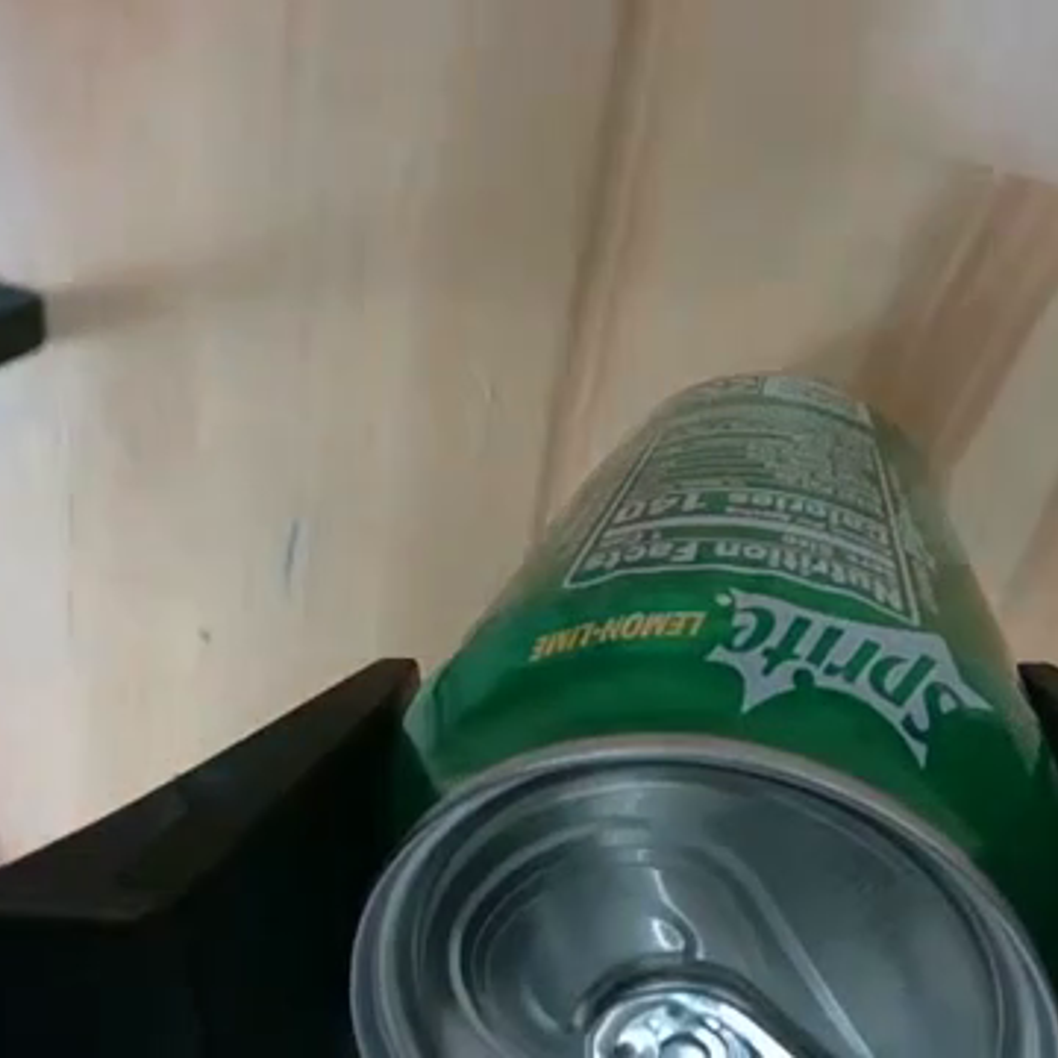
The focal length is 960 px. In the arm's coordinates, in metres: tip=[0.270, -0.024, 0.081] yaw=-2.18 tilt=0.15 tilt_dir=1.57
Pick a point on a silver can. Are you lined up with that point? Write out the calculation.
Silver can: at (665, 897)
Going straight down, the gripper lands at: (713, 703)
Offset right in the image ≈ -0.002 m
Offset up in the image ≈ 0.010 m, after correcting for the viewing angle (in raw pixels, the point is below the landing spot)
Image right, in the arm's axes = (cos(yaw), sin(yaw)) = (cos(-2.18), sin(-2.18)) = (-0.572, -0.820)
Image up, in the arm's axes = (-sin(yaw), cos(yaw)) = (0.820, -0.572)
Move = offset right × image right + offset up × image up = -0.002 × (-0.572, -0.820) + 0.010 × (0.820, -0.572) = (0.009, -0.004) m
New position = tip + move = (0.270, -0.024) + (0.009, -0.004) = (0.279, -0.028) m
Length of the move = √(0.009² + (-0.004)²) = 0.010 m
Lined up (within 0.02 m)? 0.010 < 0.02, so yes
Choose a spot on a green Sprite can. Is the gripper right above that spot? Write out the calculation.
Green Sprite can: at (739, 862)
Going straight down, the gripper lands at: (713, 703)
Offset right in the image ≈ 0.002 m
Offset up in the image ≈ 0.014 m, after correcting for the viewing angle (in raw pixels, the point is below the landing spot)
Image right, in the arm's axes = (cos(yaw), sin(yaw)) = (cos(-2.18), sin(-2.18)) = (-0.572, -0.820)
Image up, in the arm's axes = (-sin(yaw), cos(yaw)) = (0.820, -0.572)
Move = offset right × image right + offset up × image up = 0.002 × (-0.572, -0.820) + 0.014 × (0.820, -0.572) = (0.010, -0.010) m
New position = tip + move = (0.270, -0.024) + (0.010, -0.010) = (0.280, -0.034) m
Length of the move = √(0.010² + (-0.010)²) = 0.014 m
Lined up (within 0.02 m)? 0.014 < 0.02, so yes
